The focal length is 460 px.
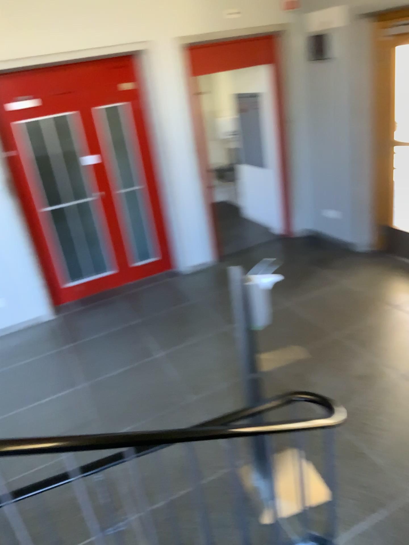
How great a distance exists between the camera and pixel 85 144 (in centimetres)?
471

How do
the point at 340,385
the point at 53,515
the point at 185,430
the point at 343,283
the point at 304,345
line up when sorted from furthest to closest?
1. the point at 343,283
2. the point at 304,345
3. the point at 340,385
4. the point at 53,515
5. the point at 185,430

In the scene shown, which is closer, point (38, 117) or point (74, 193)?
point (38, 117)

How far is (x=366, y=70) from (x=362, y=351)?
2763mm

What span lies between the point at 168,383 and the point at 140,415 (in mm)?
367

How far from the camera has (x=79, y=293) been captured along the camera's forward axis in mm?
4961

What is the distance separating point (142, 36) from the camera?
4422 millimetres

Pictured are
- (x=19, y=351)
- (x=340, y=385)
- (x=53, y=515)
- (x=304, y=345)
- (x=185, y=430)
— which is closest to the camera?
(x=185, y=430)

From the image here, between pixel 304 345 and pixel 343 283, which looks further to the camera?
pixel 343 283

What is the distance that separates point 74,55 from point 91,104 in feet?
1.76

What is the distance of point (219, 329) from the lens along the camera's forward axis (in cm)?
409

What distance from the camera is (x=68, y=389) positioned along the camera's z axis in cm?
363

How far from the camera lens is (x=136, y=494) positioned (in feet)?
8.59

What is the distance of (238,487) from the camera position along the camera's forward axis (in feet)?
8.41

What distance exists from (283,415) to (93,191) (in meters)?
3.13

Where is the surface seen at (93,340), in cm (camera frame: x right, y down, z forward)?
(-102, 69, 425)

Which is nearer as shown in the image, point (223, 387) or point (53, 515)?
point (53, 515)

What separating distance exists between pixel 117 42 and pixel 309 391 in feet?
11.6

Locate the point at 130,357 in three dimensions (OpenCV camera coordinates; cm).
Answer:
(-63, 78, 391)

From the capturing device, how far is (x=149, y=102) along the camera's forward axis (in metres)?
4.69

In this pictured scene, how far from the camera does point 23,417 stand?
3.41 metres

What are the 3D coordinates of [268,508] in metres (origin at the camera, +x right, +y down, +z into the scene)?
(0.34, 1.25, 2.37)

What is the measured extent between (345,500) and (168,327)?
227 cm
